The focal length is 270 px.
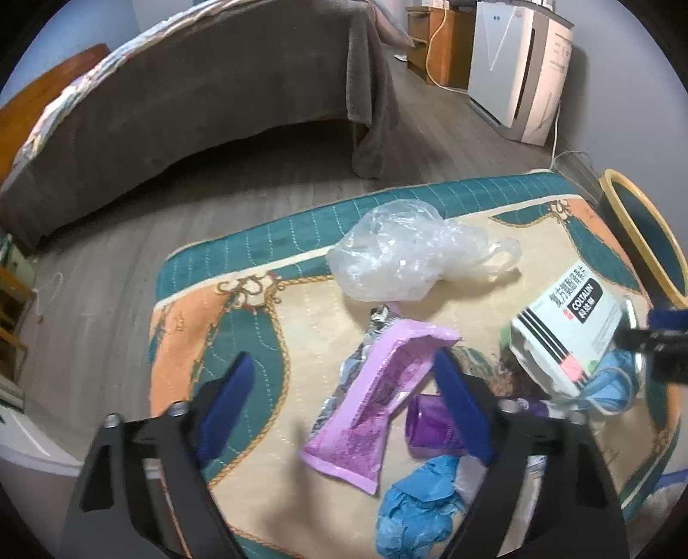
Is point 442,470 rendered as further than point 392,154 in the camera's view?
No

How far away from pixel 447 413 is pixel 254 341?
5.11 inches

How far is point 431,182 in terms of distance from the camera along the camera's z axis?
0.60m

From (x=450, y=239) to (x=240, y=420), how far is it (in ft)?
0.59

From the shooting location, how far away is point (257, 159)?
0.70 meters

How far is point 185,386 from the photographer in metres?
0.15

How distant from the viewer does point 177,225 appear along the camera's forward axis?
583mm

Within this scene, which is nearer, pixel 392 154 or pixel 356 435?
pixel 356 435

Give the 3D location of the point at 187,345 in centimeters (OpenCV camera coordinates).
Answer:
(-11.7, 4.6, 16.8)

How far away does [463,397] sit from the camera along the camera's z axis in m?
0.08

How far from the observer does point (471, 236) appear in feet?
0.53

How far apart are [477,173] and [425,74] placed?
3.203 feet

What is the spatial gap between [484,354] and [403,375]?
6.5 cm

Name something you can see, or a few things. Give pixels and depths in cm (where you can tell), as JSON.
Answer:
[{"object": "pink wrapper", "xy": [379, 396], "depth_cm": 13.3}, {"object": "purple tube", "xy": [434, 426], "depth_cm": 11.5}, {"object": "clear plastic bag", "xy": [404, 254]}, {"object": "silver foil", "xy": [357, 366]}]

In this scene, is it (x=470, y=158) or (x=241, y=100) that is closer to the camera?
(x=241, y=100)

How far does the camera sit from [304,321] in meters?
0.18

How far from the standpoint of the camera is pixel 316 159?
67.4 cm

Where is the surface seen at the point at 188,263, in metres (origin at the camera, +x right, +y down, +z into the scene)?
(-0.137, -0.018, 0.203)
